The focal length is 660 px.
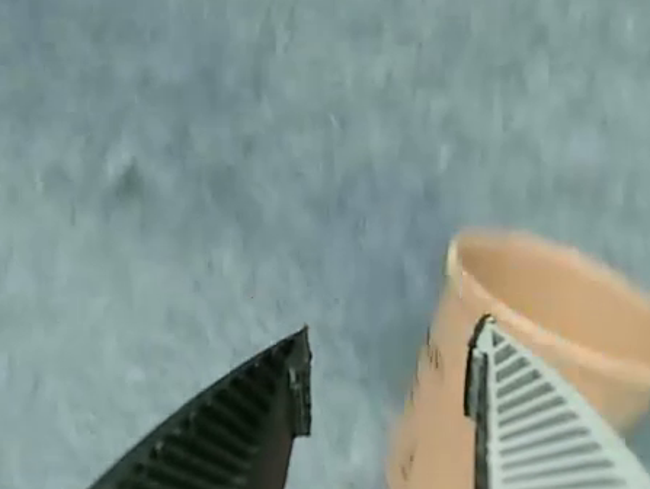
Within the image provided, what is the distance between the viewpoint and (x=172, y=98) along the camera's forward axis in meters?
0.255

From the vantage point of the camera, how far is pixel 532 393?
0.107 metres

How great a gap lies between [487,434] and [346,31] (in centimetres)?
16.7

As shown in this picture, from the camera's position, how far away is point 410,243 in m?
0.239

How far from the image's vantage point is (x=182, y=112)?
255 mm

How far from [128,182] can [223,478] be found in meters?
0.195

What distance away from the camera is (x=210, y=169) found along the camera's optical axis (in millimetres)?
257

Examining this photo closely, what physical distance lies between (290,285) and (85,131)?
104 millimetres

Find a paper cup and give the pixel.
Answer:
(563,331)

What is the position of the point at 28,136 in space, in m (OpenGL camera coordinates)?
(-0.123, 0.045, -0.279)

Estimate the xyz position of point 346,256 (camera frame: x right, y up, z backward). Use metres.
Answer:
(0.008, -0.005, -0.247)

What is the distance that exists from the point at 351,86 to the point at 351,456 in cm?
14.5

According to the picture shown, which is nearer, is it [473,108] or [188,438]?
[188,438]

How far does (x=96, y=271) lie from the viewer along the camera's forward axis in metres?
0.284

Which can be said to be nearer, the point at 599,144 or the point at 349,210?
the point at 599,144

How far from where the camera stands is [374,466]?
0.263 m

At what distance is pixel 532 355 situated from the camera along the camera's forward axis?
0.118 m
